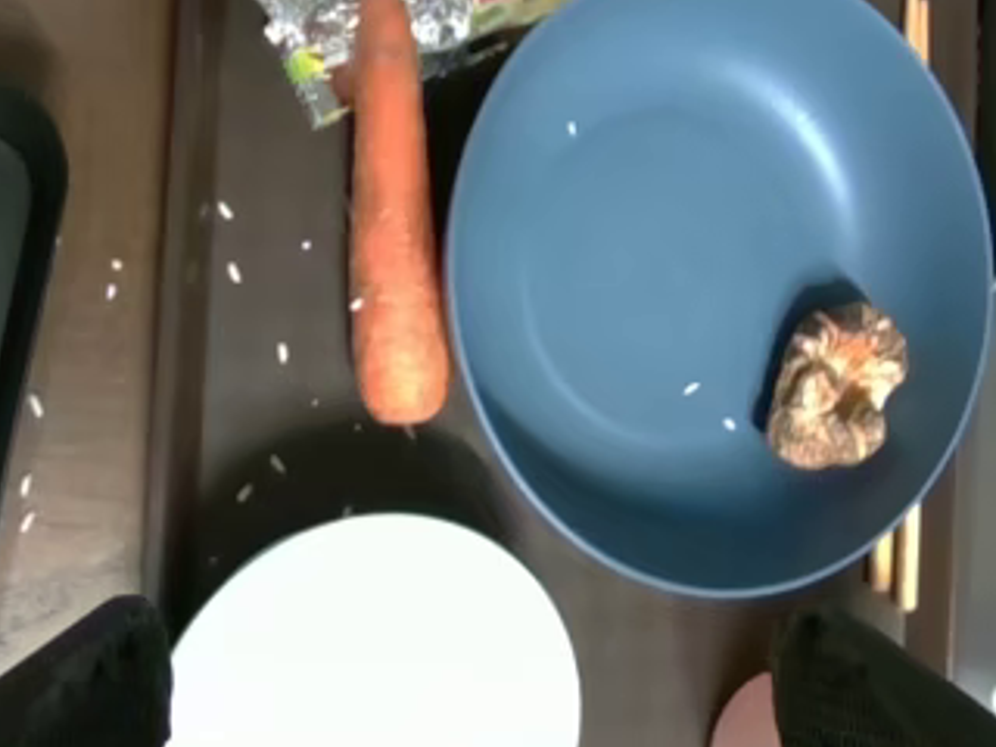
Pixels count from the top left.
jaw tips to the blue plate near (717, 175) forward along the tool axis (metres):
0.275
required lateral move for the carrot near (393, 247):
left
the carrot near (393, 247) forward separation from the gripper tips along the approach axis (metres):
0.199
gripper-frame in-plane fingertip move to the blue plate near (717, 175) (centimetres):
8.5 right / 4.9 down
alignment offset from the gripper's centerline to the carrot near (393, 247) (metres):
0.025 left / 0.044 down
